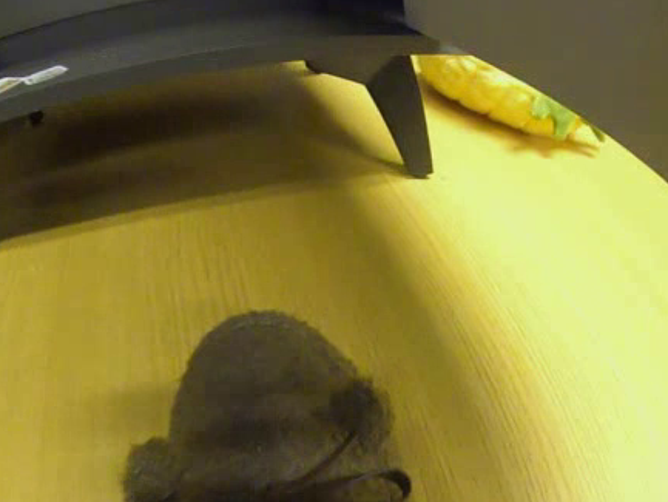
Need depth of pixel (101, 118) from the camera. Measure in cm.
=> around 44.0 cm
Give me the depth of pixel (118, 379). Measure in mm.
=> around 210 mm
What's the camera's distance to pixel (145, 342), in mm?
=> around 228 mm
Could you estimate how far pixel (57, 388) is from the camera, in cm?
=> around 20.3 cm
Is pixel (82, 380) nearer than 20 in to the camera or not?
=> yes
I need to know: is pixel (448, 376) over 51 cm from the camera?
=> no
